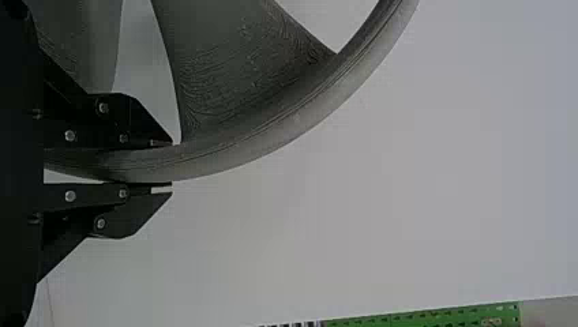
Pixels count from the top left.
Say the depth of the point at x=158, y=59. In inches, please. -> 10.6 in
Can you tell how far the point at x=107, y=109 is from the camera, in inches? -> 4.6 in
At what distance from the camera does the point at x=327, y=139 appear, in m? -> 0.266 m
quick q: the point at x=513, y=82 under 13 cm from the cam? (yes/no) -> No
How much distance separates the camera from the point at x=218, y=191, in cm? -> 27.2 cm
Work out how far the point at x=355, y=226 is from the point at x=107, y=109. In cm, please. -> 21.5 cm
